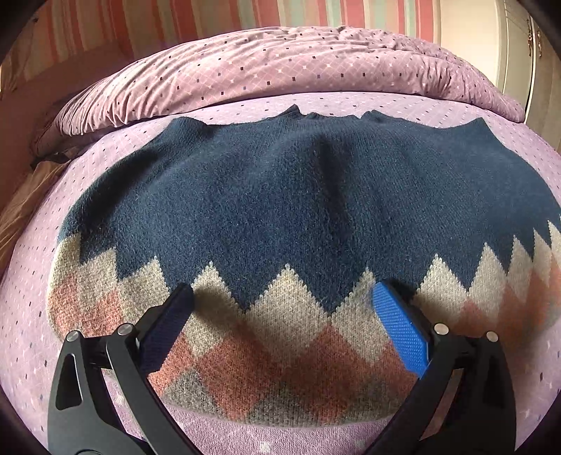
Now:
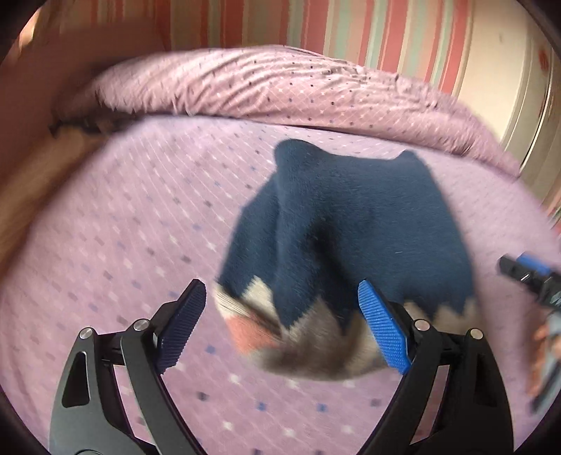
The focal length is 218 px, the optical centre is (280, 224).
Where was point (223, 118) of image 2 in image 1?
[149, 119]
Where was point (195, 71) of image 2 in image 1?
[120, 83]
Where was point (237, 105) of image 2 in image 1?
[154, 102]
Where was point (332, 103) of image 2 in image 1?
[241, 69]
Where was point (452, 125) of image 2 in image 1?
[413, 59]
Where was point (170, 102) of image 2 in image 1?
[106, 117]
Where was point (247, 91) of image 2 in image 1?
[159, 87]
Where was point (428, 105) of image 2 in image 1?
[384, 47]
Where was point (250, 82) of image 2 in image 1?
[161, 78]
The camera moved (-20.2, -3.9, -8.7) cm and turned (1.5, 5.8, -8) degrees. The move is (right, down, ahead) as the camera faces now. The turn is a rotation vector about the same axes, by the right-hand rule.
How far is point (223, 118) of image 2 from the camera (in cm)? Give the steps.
Same point in image 1: (149, 119)
Lens distortion: too large to triangulate
Estimated depth ≈ 51.3 cm
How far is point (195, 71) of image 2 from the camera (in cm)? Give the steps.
Same point in image 1: (120, 83)
Lens distortion: too large to triangulate
Estimated depth ≈ 44.2 cm
